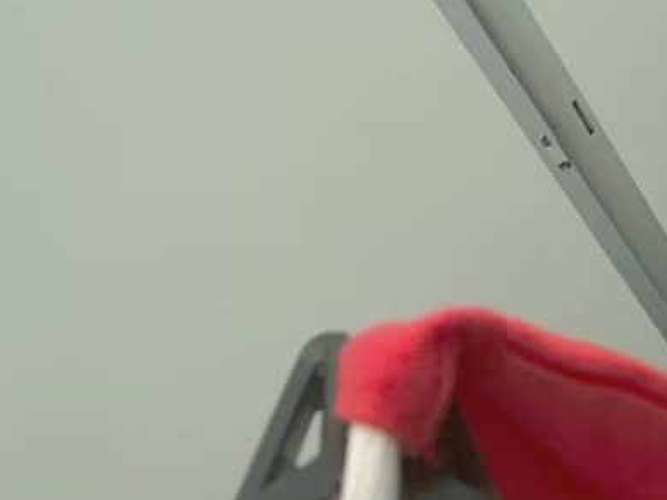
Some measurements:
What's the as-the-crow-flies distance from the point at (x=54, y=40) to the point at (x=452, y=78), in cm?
33 cm

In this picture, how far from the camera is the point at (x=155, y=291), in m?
0.54 m

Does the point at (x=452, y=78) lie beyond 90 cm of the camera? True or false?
false

